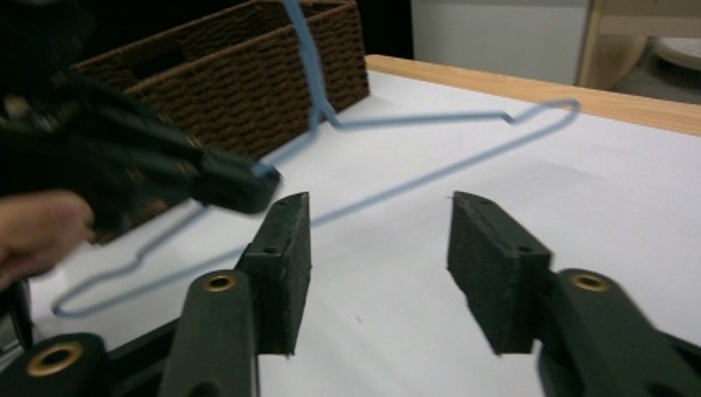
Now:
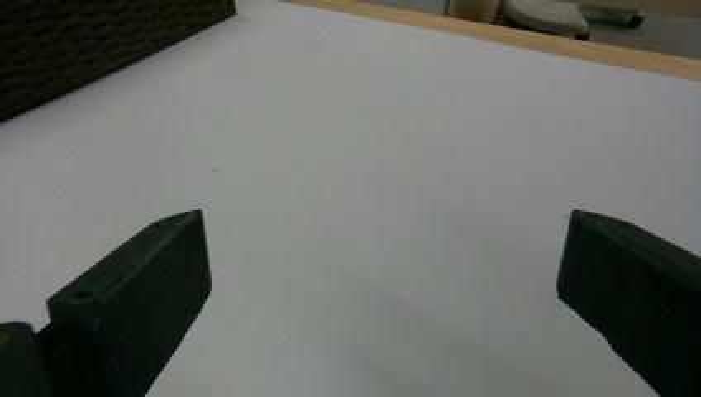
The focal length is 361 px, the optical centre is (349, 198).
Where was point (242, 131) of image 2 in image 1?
[387, 260]
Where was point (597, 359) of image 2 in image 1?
out of view
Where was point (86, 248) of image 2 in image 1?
out of view
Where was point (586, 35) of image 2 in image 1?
out of view
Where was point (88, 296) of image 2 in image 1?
on the gripper
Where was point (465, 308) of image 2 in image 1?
out of view
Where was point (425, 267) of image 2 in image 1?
out of view
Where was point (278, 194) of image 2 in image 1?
[443, 376]
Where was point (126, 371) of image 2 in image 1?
on the gripper
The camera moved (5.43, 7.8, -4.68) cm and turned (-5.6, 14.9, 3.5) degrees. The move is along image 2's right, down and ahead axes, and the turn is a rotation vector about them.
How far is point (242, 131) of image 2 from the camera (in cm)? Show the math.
Same point in image 1: (387, 260)
Lens distortion: small
With the camera's turn undone = (387, 260) rotated by (5.6, -14.9, -3.5) degrees = (295, 225)
Disparity in y = 225 - 131 = 94 px
Pixels from centre = 225 - 198 = 27 px
Depth = (focal length · move down - pixels from centre · move ahead) / disparity = (361 · 7.8 - 27 · (-4.68)) / 94 = (2815.8 - (-126.36)) / 94 = 2942.16 / 94 = 31.3 cm
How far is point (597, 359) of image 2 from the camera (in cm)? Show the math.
Same point in image 1: out of view, so can't triangulate
Depth ≈ 16.4 cm
